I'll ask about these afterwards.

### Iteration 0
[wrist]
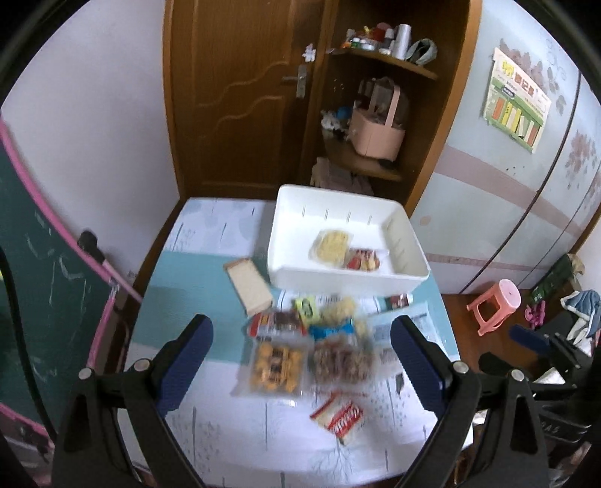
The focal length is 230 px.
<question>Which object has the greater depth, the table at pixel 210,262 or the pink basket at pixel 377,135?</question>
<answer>pink basket</answer>
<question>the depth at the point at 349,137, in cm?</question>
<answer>92.3</answer>
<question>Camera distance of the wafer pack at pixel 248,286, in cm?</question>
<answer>43.4</answer>
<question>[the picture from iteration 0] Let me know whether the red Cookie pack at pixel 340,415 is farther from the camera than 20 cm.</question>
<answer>yes</answer>
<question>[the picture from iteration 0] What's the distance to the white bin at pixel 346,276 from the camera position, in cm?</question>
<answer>39.7</answer>

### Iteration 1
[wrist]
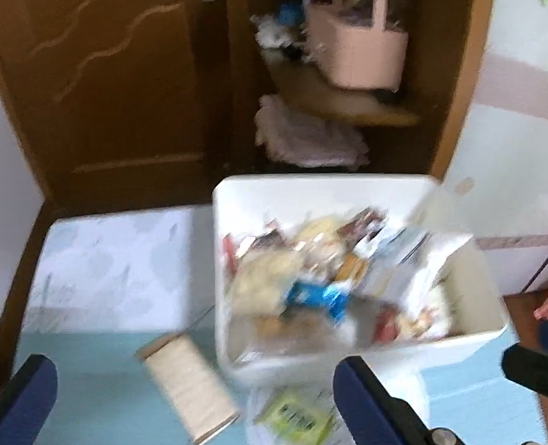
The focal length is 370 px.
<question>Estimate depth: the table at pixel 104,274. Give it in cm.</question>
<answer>44.5</answer>
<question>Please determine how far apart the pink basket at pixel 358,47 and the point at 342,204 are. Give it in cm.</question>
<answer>40.5</answer>
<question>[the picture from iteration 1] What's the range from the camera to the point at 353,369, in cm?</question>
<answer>10.1</answer>
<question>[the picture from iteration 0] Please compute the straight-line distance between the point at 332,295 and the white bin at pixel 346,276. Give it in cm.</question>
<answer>7.2</answer>
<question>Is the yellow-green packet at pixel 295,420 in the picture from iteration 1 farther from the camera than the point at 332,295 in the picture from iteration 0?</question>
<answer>no</answer>
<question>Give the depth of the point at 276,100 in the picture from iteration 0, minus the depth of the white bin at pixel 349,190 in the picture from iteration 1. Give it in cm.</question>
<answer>59.1</answer>
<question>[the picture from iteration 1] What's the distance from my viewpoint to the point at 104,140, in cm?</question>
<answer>128.4</answer>
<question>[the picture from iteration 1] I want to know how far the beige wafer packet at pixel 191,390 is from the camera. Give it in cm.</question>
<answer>33.6</answer>
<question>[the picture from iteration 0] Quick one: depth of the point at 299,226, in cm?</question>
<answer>57.7</answer>
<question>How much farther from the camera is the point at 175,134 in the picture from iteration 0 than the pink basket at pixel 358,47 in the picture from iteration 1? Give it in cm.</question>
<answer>47.6</answer>
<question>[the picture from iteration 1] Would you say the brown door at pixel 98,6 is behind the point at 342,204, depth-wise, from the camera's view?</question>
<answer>yes</answer>
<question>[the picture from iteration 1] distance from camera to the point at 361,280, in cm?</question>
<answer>38.7</answer>
